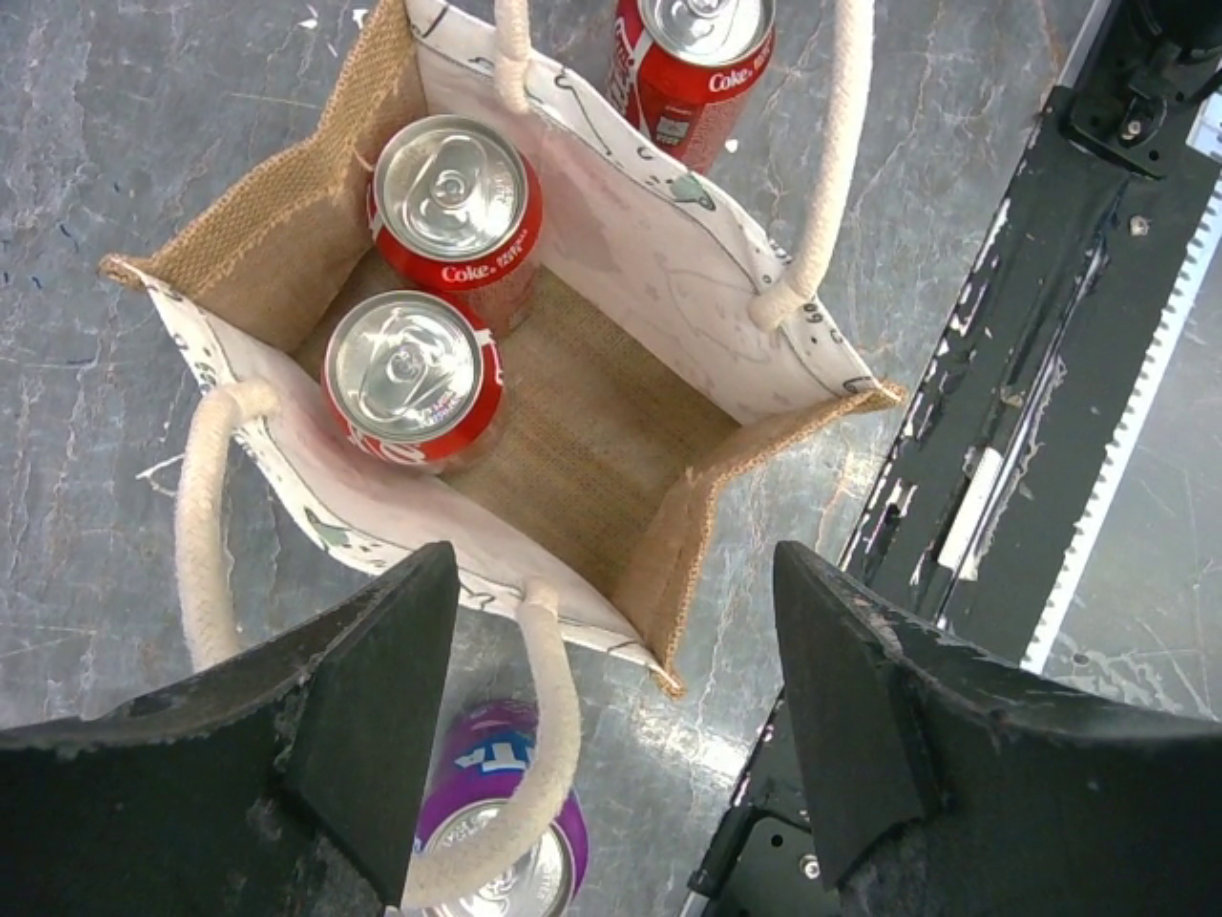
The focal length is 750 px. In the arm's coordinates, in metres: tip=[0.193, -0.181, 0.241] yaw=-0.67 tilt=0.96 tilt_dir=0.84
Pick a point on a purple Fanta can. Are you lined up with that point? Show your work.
Purple Fanta can: at (489, 740)
Where the gripper would land if lowered straight down: (574, 531)
Error right in the picture ≈ -0.036 m
Error up in the picture ≈ -0.082 m
Picture right, in the arm's axes = (cos(yaw), sin(yaw)) = (cos(-0.67), sin(-0.67)) = (0.784, -0.621)
Picture up, in the arm's axes = (-sin(yaw), cos(yaw)) = (0.621, 0.784)
Move = error right × picture right + error up × picture up = -0.036 × (0.784, -0.621) + (-0.082) × (0.621, 0.784) = (-0.079, -0.042) m
Goal = tip + move = (0.193, -0.181) + (-0.079, -0.042) = (0.114, -0.223) m
Length of the move = √((-0.079)² + (-0.042)²) = 0.089 m
Lined up (within 0.02 m)? 0.089 ≥ 0.02, so no
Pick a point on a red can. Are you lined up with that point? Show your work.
Red can: at (413, 383)
Where the gripper would land if lowered straight down: (574, 531)
Error right in the picture ≈ -0.059 m
Error up in the picture ≈ 0.054 m
Picture right, in the arm's axes = (cos(yaw), sin(yaw)) = (cos(-0.67), sin(-0.67)) = (0.784, -0.621)
Picture up, in the arm's axes = (-sin(yaw), cos(yaw)) = (0.621, 0.784)
Move = error right × picture right + error up × picture up = -0.059 × (0.784, -0.621) + 0.054 × (0.621, 0.784) = (-0.013, 0.079) m
Goal = tip + move = (0.193, -0.181) + (-0.013, 0.079) = (0.180, -0.102) m
Length of the move = √((-0.013)² + 0.079²) = 0.080 m
Lined up (within 0.02 m)? 0.080 ≥ 0.02, so no
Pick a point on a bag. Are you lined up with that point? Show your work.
Bag: at (676, 358)
Where the gripper would land if lowered straight down: (574, 531)
Error right in the picture ≈ 0.049 m
Error up in the picture ≈ 0.083 m
Picture right, in the arm's axes = (cos(yaw), sin(yaw)) = (cos(-0.67), sin(-0.67)) = (0.784, -0.621)
Picture up, in the arm's axes = (-sin(yaw), cos(yaw)) = (0.621, 0.784)
Move = error right × picture right + error up × picture up = 0.049 × (0.784, -0.621) + 0.083 × (0.621, 0.784) = (0.090, 0.035) m
Goal = tip + move = (0.193, -0.181) + (0.090, 0.035) = (0.283, -0.146) m
Length of the move = √(0.090² + 0.035²) = 0.097 m
Lined up (within 0.02 m)? 0.097 ≥ 0.02, so no
